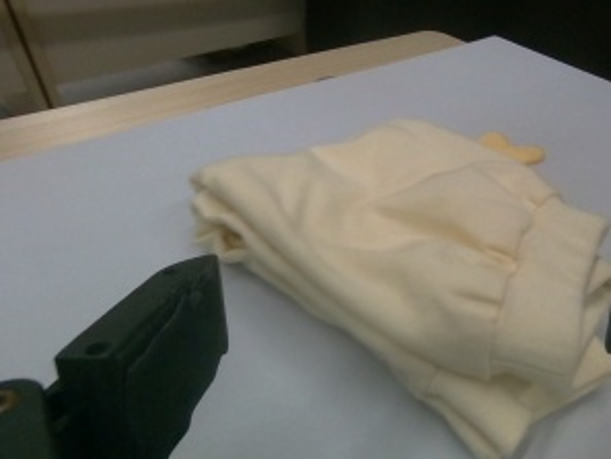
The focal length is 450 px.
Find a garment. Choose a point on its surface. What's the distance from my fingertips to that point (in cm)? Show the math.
Where the fingertips would meet: pixel (408, 276), depth ≈ 11.4 cm
Garment: pixel (418, 256), depth ≈ 18.3 cm
Forward = object depth − fingertip depth = 18.3 − 11.4 = 6.9 cm
Right of the fingertips ≈ 1.0 cm
Down from the fingertips ≈ -0.4 cm
Distance = √(forward² + right² + down²) = √(6.9² + 1.0² + (-0.4)²) = 7.0 cm
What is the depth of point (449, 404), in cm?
17.2
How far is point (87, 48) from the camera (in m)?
1.226
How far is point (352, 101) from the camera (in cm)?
39.2
